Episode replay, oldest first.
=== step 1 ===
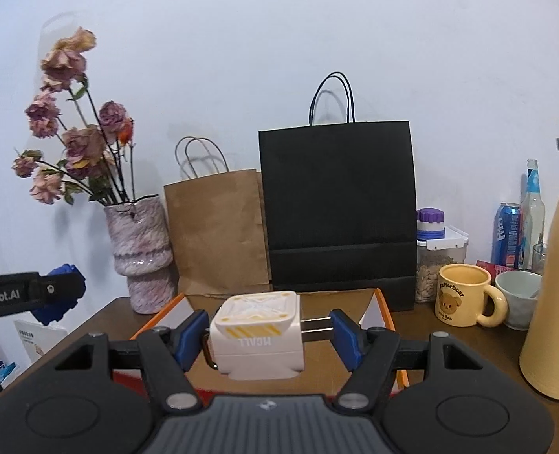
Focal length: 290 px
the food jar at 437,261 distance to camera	46.2 cm
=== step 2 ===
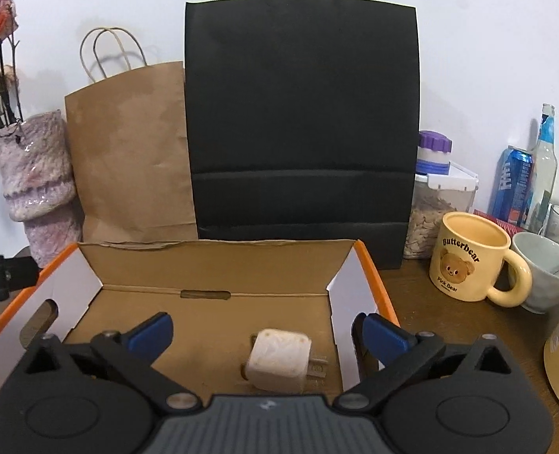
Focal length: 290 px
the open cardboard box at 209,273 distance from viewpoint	30.5 cm
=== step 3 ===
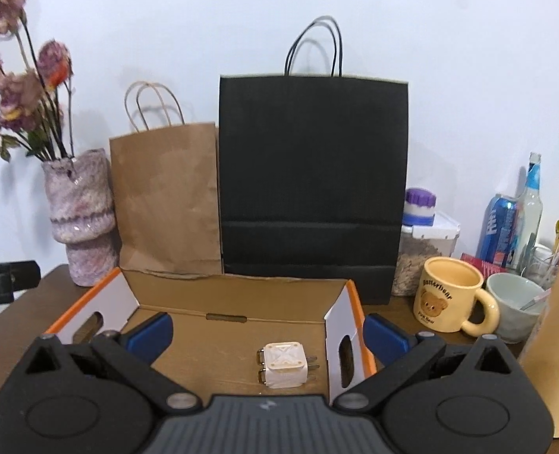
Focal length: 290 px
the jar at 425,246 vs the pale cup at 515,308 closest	The pale cup
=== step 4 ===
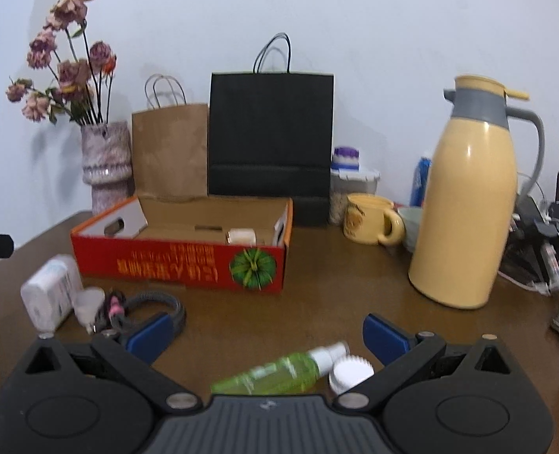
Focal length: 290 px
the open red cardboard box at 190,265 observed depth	36.1 cm
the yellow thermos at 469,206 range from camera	30.6 cm
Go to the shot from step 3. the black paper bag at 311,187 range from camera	37.9 cm
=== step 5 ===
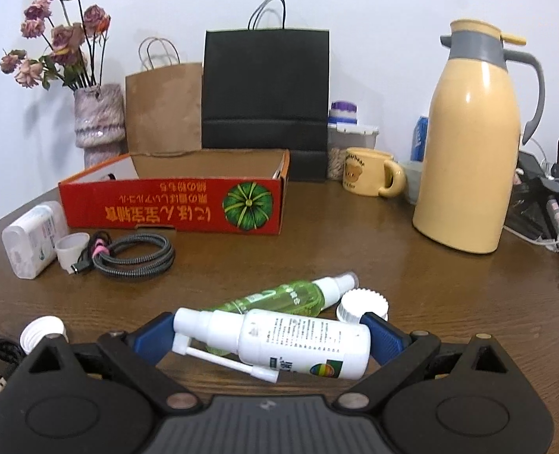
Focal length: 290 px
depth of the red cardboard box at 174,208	34.1 cm
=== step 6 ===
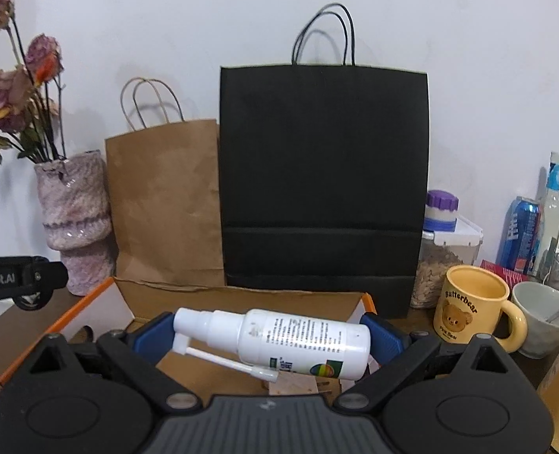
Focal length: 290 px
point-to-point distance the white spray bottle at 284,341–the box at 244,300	22.6 cm
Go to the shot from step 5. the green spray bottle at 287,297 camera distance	19.2 cm
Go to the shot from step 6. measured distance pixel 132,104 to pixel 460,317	58.3 cm
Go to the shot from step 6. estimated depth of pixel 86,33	37.7 cm
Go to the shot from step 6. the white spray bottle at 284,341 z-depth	11.1 cm
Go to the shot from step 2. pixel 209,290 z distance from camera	31.6 cm
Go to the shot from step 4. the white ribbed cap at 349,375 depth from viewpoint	22.3 cm
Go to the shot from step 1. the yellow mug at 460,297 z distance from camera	37.9 cm
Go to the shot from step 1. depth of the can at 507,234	48.5 cm
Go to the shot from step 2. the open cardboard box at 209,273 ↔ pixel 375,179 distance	20.9 cm
